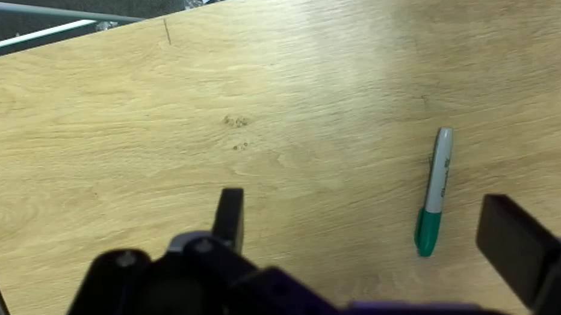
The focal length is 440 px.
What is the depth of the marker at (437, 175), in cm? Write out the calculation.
Real span ≈ 13.7 cm
Endpoints: (422, 257), (447, 128)
Span in pixels = √((447 − 422)² + (257 − 128)²) = 131 px
Distance from the camera = focal length × real span ÷ span in pixels = 440 × 13.7 ÷ 131 = 46.0 cm
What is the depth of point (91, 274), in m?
0.104
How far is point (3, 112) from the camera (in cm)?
46.0
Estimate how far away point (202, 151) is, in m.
0.457
